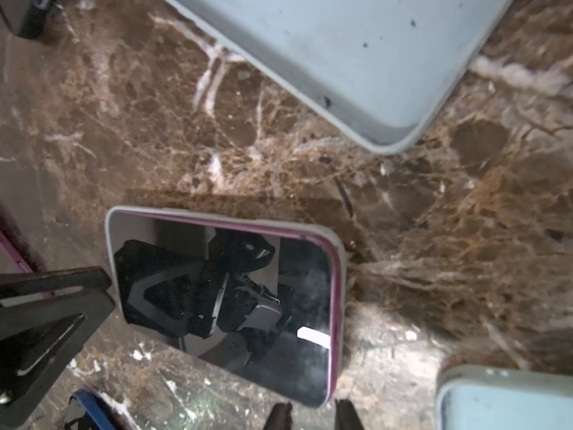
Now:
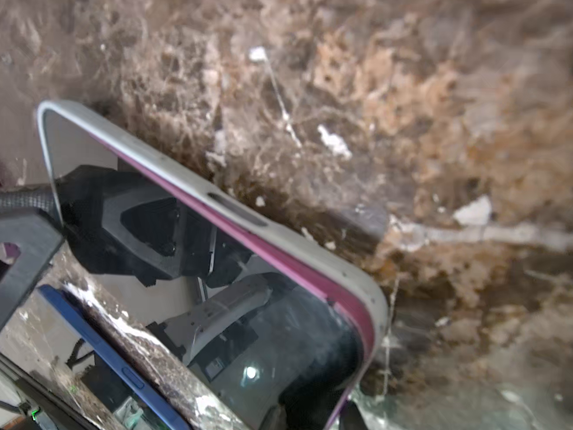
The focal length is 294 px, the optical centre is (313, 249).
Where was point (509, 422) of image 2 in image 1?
out of view
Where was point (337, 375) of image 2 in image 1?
moved
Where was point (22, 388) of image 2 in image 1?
out of view
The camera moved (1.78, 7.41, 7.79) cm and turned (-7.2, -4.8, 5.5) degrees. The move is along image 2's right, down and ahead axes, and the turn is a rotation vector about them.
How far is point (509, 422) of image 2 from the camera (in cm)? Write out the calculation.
In image 1: out of view, so can't triangulate
Depth ≈ 7.6 cm
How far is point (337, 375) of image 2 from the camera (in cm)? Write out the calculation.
In image 1: it moved, so can't triangulate
Depth ≈ 8.3 cm
